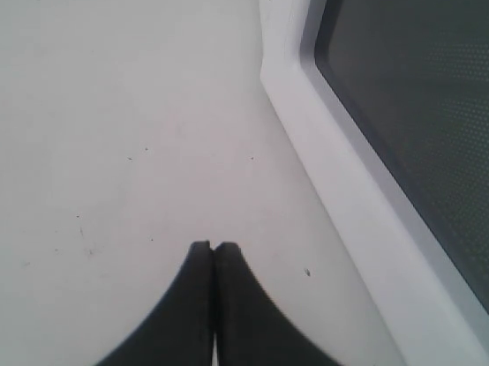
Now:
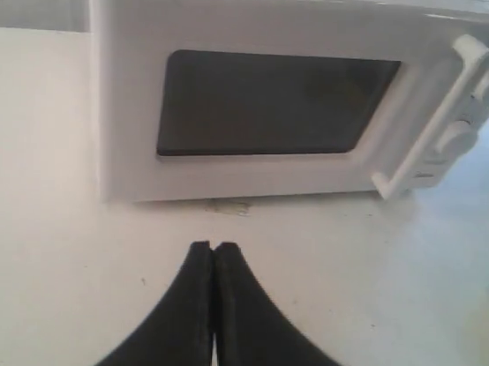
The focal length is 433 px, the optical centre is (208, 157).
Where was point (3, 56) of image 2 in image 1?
out of view
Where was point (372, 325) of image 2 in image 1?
out of view
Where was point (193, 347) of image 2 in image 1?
on the gripper
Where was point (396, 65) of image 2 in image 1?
out of view
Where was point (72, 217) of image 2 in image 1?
[239, 109]
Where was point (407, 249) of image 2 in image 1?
out of view
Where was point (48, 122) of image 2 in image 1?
[210, 19]
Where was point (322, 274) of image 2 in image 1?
out of view
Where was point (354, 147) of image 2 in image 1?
out of view
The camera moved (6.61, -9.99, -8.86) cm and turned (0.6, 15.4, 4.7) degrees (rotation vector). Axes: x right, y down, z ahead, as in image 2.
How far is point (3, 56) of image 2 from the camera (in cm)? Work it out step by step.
Same point in image 1: out of view, so can't triangulate
Depth by eye ~ 65.5 cm
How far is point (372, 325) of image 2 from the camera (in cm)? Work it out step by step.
Same point in image 1: out of view, so can't triangulate
Depth by eye ~ 44.3 cm
